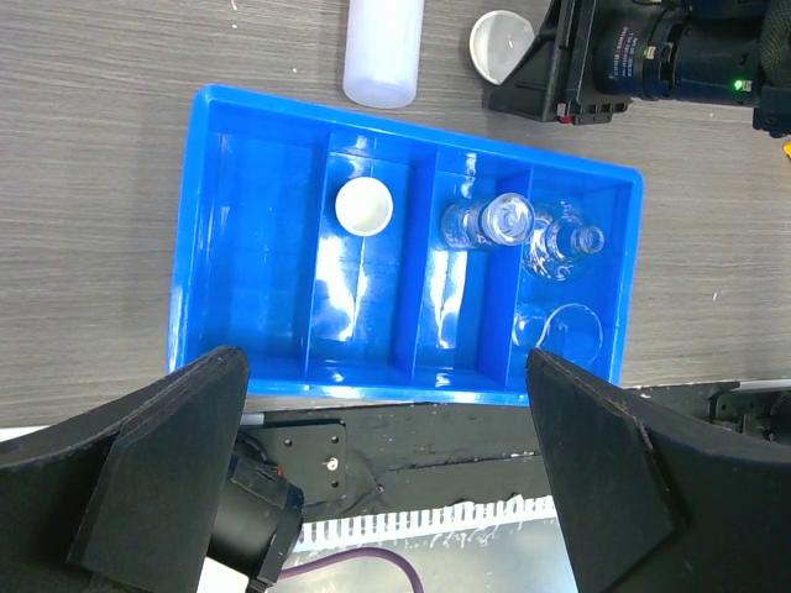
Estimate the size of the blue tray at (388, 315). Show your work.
Real span ≈ 34.6 cm
Opposite edges: (179, 232), (630, 291)
Span in pixels = sqrt((630 - 179)^2 + (291 - 232)^2) = 455 px
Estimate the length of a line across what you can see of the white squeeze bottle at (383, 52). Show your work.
Real span ≈ 5.6 cm
Opposite edges: (347, 50), (418, 55)
Span in pixels = sqrt((418 - 347)^2 + (55 - 50)^2) = 71 px
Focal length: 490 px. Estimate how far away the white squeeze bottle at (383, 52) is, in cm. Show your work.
Distance = focal length * real span / span in pixels = 490 * 5.6 / 71 = 38.6 cm
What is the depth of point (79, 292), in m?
0.370
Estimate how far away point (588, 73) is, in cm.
33.6
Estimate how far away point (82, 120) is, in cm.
36.2
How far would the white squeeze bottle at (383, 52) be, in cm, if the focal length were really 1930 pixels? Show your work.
Distance = focal length * real span / span in pixels = 1930 * 5.6 / 71 = 152.2 cm
